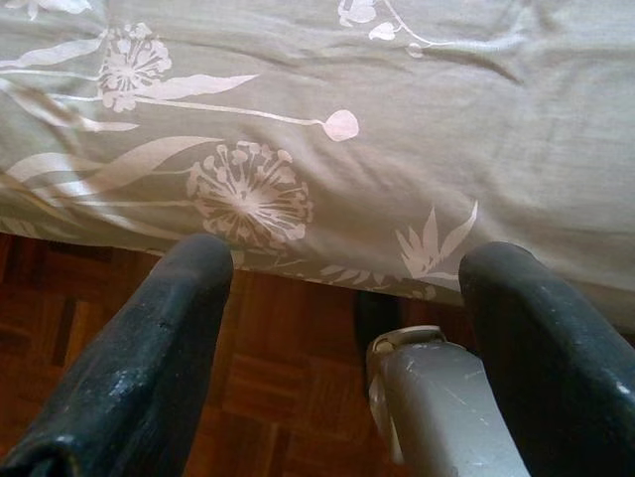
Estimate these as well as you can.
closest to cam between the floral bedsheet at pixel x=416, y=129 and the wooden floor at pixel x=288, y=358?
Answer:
the floral bedsheet
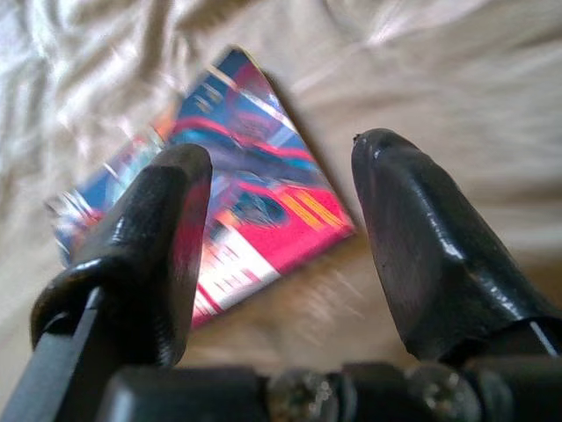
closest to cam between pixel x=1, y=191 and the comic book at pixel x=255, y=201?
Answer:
the comic book at pixel x=255, y=201
